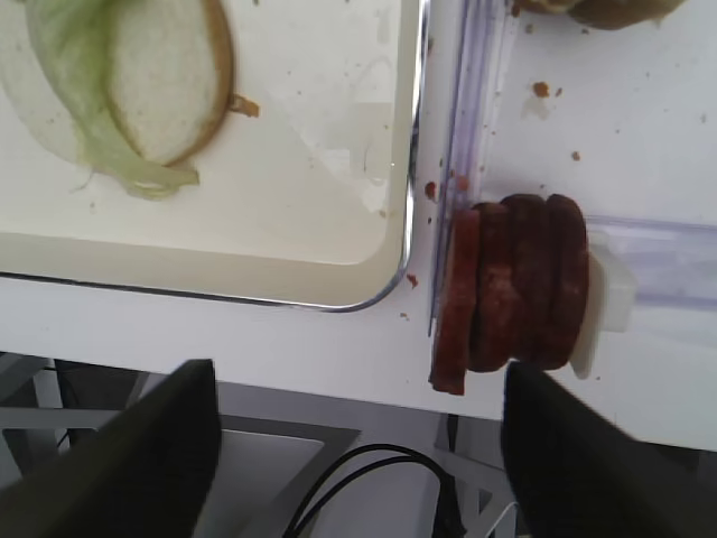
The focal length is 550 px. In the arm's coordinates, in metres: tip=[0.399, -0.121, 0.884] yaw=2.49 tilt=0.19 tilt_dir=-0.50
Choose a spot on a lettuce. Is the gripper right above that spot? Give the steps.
Lettuce: pixel (68, 28)
Where the gripper would land: (407, 242)
Gap right in the image ≈ -0.113 m
Gap up in the image ≈ 0.072 m
Image right, in the arm's axes = (cos(yaw), sin(yaw)) = (cos(2.49), sin(2.49)) = (-0.795, 0.606)
Image up, in the arm's axes = (-sin(yaw), cos(yaw)) = (-0.606, -0.795)
Move = gap right * image right + gap up * image up = -0.113 * (-0.795, 0.606) + 0.072 * (-0.606, -0.795) = (0.046, -0.126) m
Goal = tip + move = (0.399, -0.121) + (0.046, -0.126) = (0.445, -0.247) m
Distance to move = sqrt(0.046^2 + (-0.126)^2) = 0.134 m
Lined up (within 0.02 m)? 0.134 >= 0.02, so no
